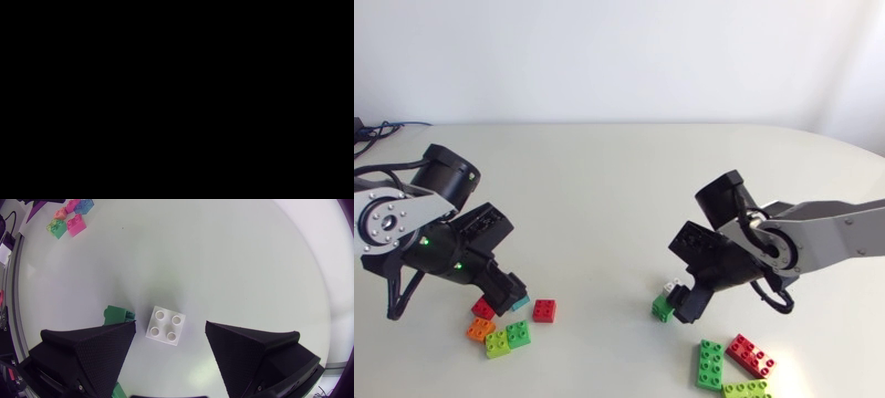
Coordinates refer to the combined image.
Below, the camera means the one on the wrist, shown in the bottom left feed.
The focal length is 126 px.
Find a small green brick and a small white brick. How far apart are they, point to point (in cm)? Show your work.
Small green brick: at (117, 315), depth ~ 10.1 cm
Small white brick: at (166, 326), depth ~ 11.5 cm
Difference in the image plane ~ 4.4 cm
Depth difference = 11.5 - 10.1 = 1.4 cm
Distance = sqrt(difference in the image plane**2 + depth difference**2) = sqrt(4.4**2 + 1.4**2) = 4.6 cm
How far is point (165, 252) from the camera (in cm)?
15.7
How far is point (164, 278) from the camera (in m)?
0.148
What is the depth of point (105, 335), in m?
0.063
